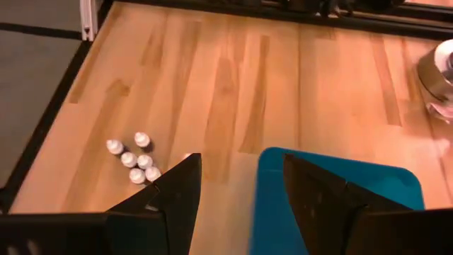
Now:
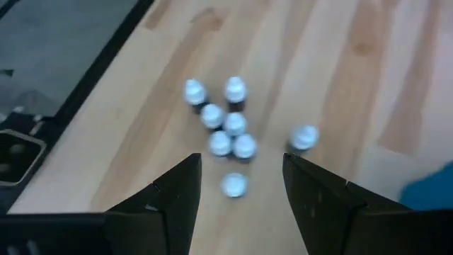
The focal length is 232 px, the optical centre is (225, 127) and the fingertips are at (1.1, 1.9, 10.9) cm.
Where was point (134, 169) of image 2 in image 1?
[82, 208]
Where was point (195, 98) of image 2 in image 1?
[115, 150]
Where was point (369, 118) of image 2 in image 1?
[233, 136]
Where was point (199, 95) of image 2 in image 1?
[118, 148]
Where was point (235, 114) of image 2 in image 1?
[142, 155]
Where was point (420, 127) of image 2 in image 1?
[262, 135]
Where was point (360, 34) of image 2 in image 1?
[223, 80]
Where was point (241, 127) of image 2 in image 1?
[148, 162]
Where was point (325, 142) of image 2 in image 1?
[208, 159]
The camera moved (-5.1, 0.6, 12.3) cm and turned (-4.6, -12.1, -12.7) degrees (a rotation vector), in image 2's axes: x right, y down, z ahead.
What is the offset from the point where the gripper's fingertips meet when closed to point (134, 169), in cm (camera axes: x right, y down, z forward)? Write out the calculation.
In image 1: (82, 208)
Lens distortion: small, but the shift is too small to rely on once the turn is undone
Estimated depth ≈ 21.5 cm
Right of the camera = (x - centre x) × depth / focal length = (134 - 225) × 21.5 / 232 = -8.4 cm
Down from the camera = (y - centre y) × depth / focal length = (169 - 127) × 21.5 / 232 = 3.9 cm
From the fingertips = (right, down, depth) - fingertips = (-8.4, 3.9, 21.5) - (1.1, 1.9, 10.9) = (-9.5, 2.0, 10.6) cm
Between the fingers? no
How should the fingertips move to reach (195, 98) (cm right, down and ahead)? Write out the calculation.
In image 1: (115, 150)
Lens distortion: small
With the camera's turn undone = (115, 150) rotated by (4.6, 12.1, 12.7) degrees = (170, 113)
Shift in x = 170 - 195 = -25 px
Pixels from centre = 170 - 225 = -55 px
Depth = (focal length × move right - pixels from centre × move ahead) / shift = (232 × (-5.1) - (-55) × 12.3) / (-25) = (-1183.2 - (-676.5)) / (-25) = -506.7 / (-25) = 20.3 cm
Right of the camera = (x - centre x) × depth / focal length = (195 - 225) × 20.3 / 232 = -2.6 cm
Down from the camera = (y - centre y) × depth / focal length = (98 - 127) × 20.3 / 232 = -2.5 cm
From the fingertips = (right, down, depth) - fingertips = (-2.6, -2.5, 20.3) - (1.1, 1.9, 10.9) = (-3.7, -4.4, 9.4) cm
Between the fingers? no
